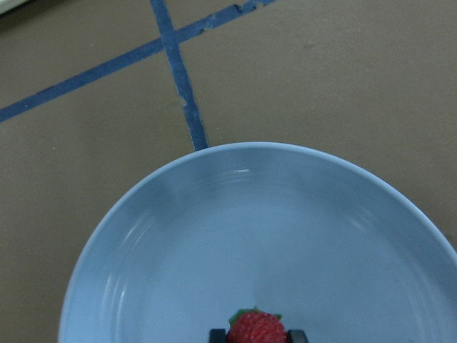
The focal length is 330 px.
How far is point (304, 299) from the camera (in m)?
0.167
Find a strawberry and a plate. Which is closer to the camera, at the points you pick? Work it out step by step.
Strawberry: at (253, 325), depth ≈ 13.9 cm
Plate: at (284, 229), depth ≈ 17.4 cm
Comparison: 13.9 < 17.4
Closer to the camera: strawberry
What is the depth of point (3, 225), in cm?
22.1
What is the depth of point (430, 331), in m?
0.148
